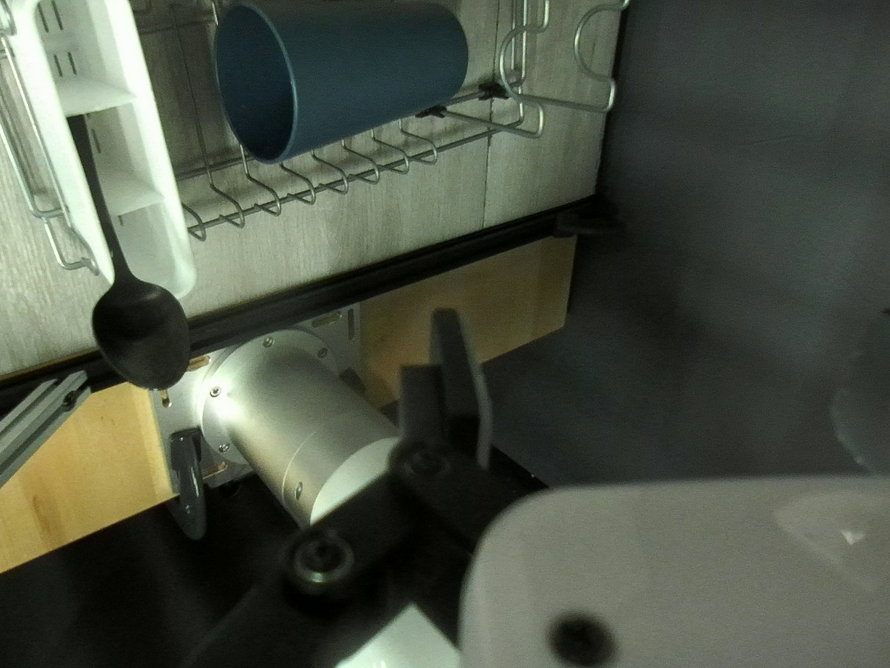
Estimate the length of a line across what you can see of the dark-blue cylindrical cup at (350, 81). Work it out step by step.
Actual size ≈ 15.7 cm
Endpoints: (217, 81), (462, 81)
Apparent size = 462 - 217 = 245 px
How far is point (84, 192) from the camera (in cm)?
31.7
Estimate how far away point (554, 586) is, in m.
0.073
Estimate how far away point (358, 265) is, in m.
0.563
